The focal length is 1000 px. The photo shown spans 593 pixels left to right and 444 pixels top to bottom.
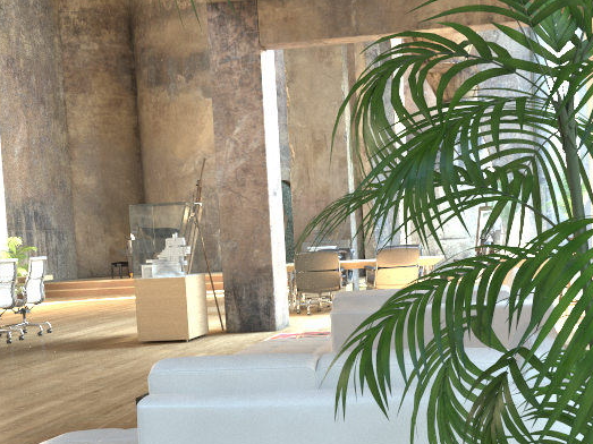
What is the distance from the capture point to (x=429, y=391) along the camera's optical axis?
9.01 feet

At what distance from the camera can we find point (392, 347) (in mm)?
6013

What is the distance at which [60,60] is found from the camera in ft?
87.8

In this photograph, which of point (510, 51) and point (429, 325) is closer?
point (429, 325)

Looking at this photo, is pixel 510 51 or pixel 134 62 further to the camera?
pixel 134 62

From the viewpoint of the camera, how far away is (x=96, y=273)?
27.0 m

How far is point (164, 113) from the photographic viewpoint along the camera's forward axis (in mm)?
26384

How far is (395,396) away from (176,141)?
23.8 m

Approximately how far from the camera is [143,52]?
1064 inches

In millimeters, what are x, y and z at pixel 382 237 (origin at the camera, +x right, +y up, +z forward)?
(1526, -280, 17604)

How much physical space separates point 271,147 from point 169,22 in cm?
1514

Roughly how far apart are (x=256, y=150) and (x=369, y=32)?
1.85 metres

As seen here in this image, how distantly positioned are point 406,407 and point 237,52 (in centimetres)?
944

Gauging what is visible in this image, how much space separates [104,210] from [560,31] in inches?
1021

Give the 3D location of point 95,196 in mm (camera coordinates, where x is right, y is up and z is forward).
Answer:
(-5376, 657, 27041)

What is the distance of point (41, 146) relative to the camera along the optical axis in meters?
25.3

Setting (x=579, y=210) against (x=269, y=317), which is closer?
(x=579, y=210)

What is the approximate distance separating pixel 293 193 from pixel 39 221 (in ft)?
28.7

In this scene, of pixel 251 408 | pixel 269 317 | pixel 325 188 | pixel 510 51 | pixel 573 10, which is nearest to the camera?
pixel 573 10

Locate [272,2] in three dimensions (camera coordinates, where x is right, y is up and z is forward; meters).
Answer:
(-0.27, 2.50, 11.69)

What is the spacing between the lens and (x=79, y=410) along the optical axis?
6.64m

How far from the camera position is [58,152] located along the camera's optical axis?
2621 cm

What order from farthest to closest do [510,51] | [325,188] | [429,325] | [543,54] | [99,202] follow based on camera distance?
[99,202], [325,188], [510,51], [429,325], [543,54]
